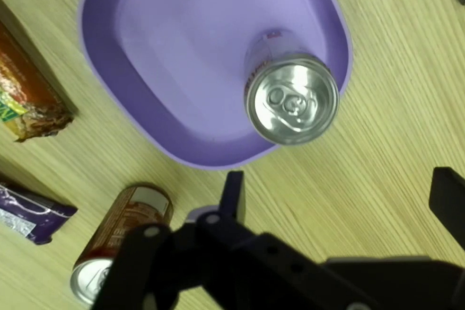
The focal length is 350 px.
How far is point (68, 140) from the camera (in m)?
0.32
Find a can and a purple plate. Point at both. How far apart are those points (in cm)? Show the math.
Can: pixel (143, 206), depth ≈ 30.7 cm
Purple plate: pixel (170, 28), depth ≈ 28.0 cm
Gap in the image plane ≈ 15.1 cm
Depth gap = 30.7 - 28.0 = 2.7 cm
Straight-line distance = √(gap in the image plane² + depth gap²) = √(15.1² + 2.7²) = 15.3 cm
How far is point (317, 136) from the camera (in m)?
0.21
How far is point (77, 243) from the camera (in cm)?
36.7
